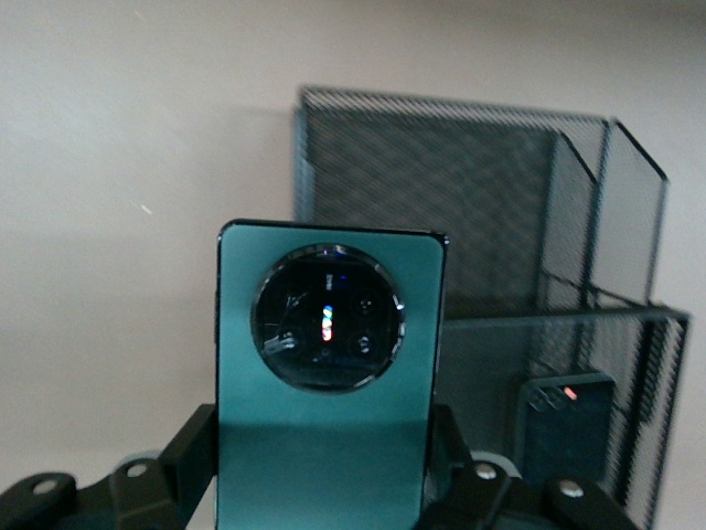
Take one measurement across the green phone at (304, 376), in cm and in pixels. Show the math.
Real size ~ 6.7 cm
Endpoints: (217, 373), (432, 382)
Apparent size = sqrt((432 - 217)**2 + (382 - 373)**2) = 215 px
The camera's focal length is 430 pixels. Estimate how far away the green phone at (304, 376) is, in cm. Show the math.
Depth = focal length * real size / apparent size = 430 * 6.7 / 215 = 13.4 cm
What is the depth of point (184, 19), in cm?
31.6
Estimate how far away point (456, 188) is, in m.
0.382
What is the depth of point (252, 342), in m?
0.131
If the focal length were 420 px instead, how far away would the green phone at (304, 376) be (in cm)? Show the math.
Depth = focal length * real size / apparent size = 420 * 6.7 / 215 = 13.1 cm
